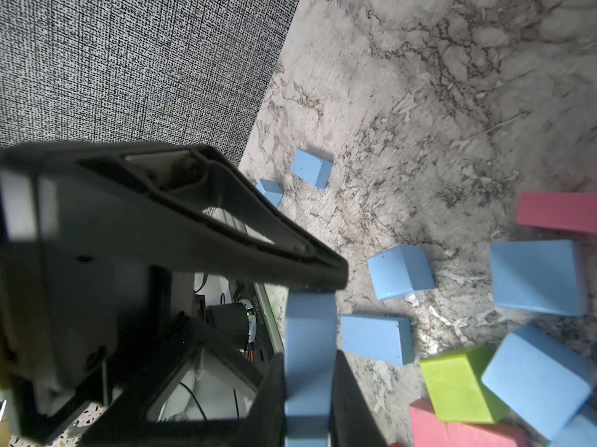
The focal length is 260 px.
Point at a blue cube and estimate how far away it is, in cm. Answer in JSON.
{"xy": [538, 374], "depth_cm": 11.5}
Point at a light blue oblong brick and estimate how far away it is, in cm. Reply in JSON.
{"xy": [312, 168], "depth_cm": 30.1}
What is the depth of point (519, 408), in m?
0.120
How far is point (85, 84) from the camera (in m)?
0.401
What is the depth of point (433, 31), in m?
0.208
